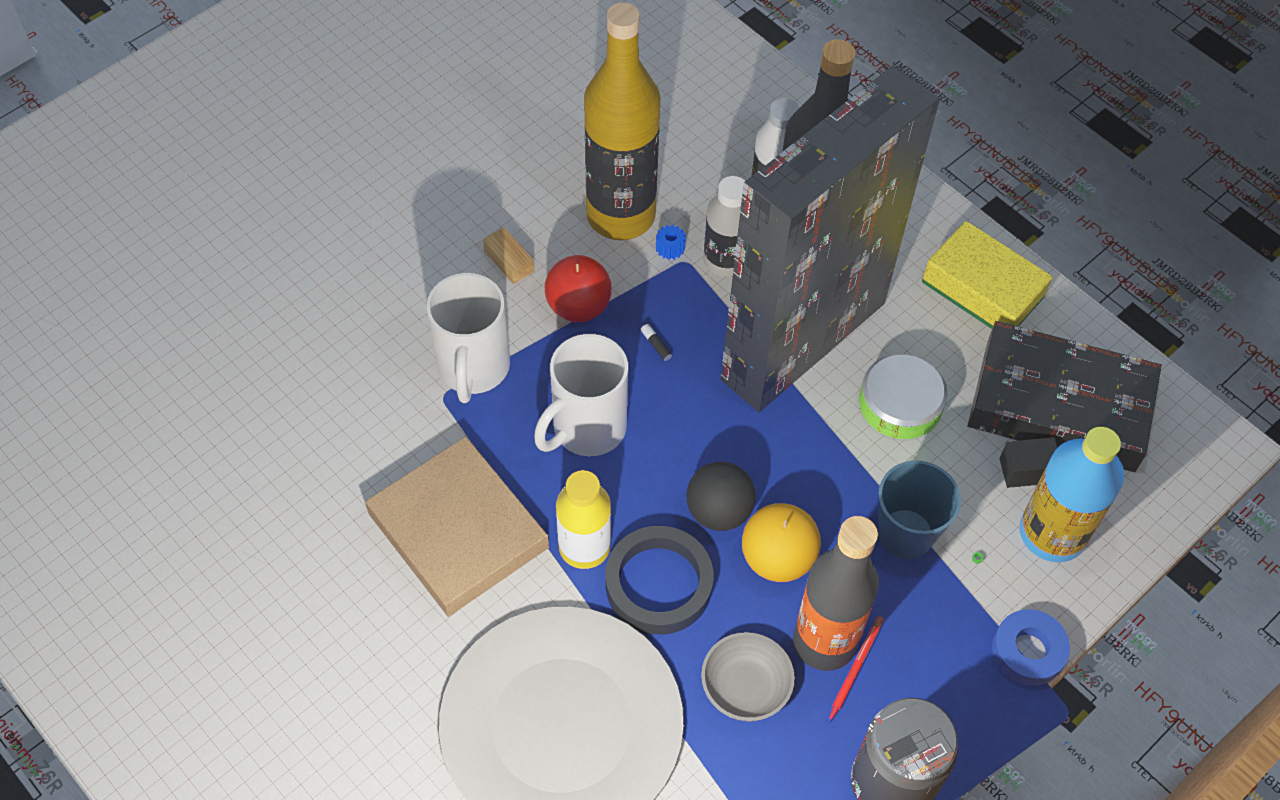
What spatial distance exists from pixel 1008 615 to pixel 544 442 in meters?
0.465

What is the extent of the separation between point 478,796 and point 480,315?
49.0cm

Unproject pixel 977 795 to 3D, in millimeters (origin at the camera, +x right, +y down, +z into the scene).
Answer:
(432, 506, 2021)

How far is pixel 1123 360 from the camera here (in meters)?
1.592

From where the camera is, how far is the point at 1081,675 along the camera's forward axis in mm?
2105

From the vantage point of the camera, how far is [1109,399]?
1.568 meters

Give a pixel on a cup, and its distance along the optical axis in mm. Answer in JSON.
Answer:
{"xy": [915, 507], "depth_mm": 1534}

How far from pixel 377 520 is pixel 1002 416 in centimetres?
61.9

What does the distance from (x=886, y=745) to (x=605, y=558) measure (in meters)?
0.346

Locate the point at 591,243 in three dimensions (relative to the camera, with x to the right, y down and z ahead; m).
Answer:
(-0.052, -0.169, 1.704)

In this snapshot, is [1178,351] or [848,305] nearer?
[848,305]

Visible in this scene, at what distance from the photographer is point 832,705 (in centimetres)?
144.3

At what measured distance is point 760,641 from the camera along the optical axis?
1452 mm

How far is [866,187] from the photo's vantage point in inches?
55.16

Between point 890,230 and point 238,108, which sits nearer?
point 890,230

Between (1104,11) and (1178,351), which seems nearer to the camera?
(1178,351)

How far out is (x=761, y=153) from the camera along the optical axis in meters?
1.633

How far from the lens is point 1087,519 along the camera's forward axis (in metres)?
1.441
